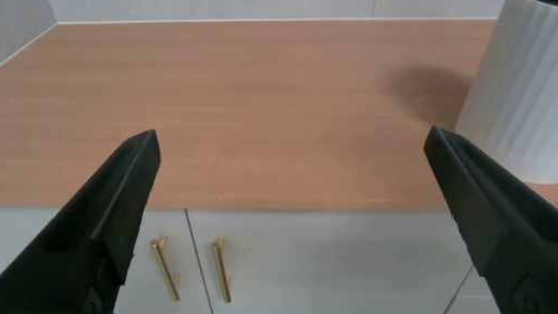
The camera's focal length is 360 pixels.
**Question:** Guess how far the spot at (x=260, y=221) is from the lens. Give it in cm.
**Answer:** Roughly 46.3 centimetres from the viewpoint.

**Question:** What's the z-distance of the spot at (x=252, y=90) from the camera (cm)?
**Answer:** About 62.6 centimetres.

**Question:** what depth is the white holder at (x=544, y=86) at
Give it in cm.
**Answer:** The depth is 38.3 centimetres.

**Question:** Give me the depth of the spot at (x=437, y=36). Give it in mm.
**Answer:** Roughly 827 millimetres from the viewpoint.

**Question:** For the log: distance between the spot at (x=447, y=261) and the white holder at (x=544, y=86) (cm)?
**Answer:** 27.1 centimetres or so.

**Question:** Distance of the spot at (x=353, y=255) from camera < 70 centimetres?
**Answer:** yep

